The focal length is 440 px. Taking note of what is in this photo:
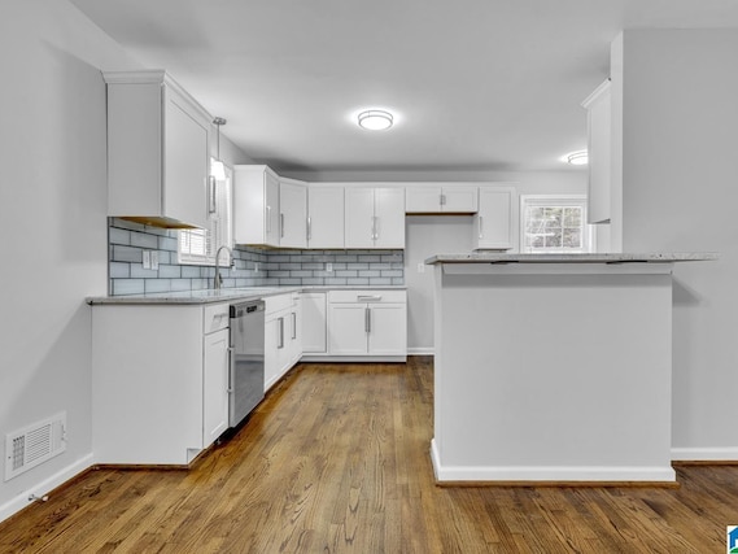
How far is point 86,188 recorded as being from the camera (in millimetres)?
2328

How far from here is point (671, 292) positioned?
2.09 metres

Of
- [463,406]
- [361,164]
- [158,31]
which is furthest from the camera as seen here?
[361,164]

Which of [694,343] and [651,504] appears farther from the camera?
[694,343]

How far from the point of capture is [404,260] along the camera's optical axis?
5581 mm

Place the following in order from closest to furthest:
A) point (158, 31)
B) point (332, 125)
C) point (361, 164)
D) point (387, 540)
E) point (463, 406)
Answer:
point (387, 540)
point (463, 406)
point (158, 31)
point (332, 125)
point (361, 164)

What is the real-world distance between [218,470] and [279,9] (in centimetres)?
238

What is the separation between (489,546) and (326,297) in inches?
142

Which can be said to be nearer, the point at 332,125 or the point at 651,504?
the point at 651,504

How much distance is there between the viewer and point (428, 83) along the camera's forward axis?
3.11m

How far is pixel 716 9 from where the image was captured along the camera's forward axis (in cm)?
220

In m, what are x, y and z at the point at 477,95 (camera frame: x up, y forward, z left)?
(1.36, 3.30, -0.82)

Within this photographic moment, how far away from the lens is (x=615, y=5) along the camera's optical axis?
221 centimetres

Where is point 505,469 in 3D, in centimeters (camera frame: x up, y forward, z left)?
(-91, 208, -65)

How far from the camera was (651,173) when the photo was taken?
2377 millimetres

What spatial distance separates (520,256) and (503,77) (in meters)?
1.66

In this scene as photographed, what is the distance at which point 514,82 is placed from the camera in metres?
3.10

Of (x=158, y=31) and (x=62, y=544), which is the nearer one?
(x=62, y=544)

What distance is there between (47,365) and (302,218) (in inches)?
132

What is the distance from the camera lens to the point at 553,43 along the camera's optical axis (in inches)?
101

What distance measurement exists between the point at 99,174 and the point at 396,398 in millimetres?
2508

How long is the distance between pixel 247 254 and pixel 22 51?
3.09 m

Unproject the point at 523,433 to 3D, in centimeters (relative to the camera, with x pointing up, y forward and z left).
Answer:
(-75, 209, -74)
